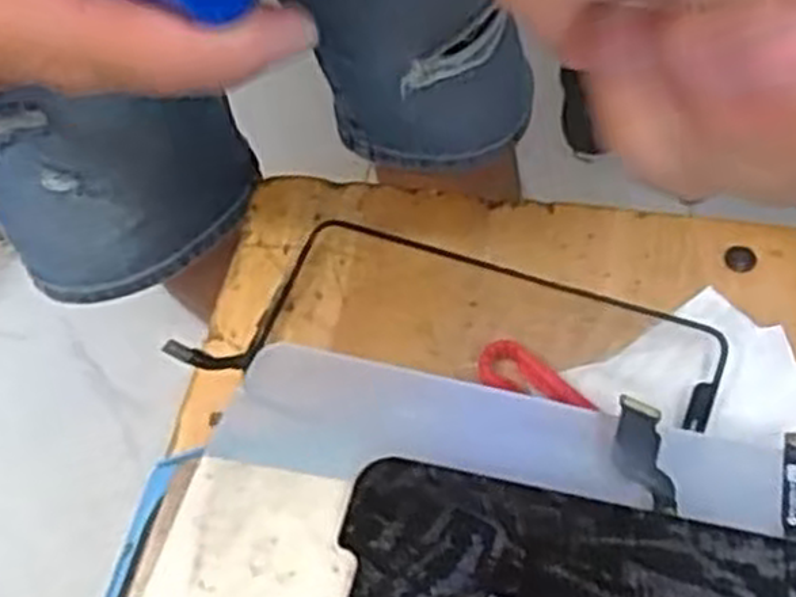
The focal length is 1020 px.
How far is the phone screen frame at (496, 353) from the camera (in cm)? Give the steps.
Edge pixels: (165, 345), (715, 413)
Actual span ~ 19.7 cm
Span in pixels = sqrt((715 - 165)**2 + (413 - 345)**2) = 554 px
Distance = focal length * actual span / span in pixels = 1020 * 19.7 / 554 = 36.3 cm
